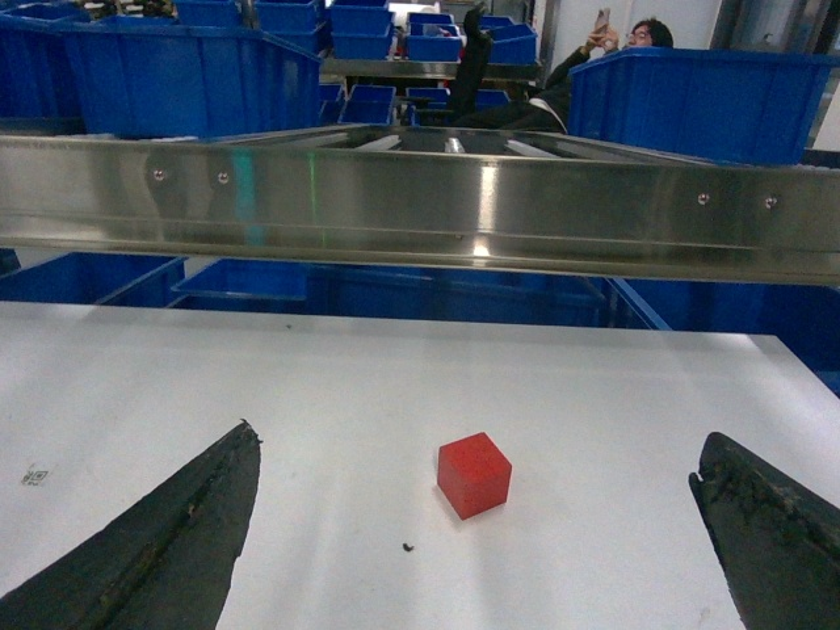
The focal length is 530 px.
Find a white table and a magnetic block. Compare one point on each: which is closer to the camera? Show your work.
White table: pixel (328, 395), depth ≈ 44.5 cm
Magnetic block: pixel (473, 474), depth ≈ 32.3 cm
Compare the depths: 32.3 < 44.5
Closer to the camera: magnetic block
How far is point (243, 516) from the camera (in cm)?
9.3
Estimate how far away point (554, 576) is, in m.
0.309
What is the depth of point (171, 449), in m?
0.386
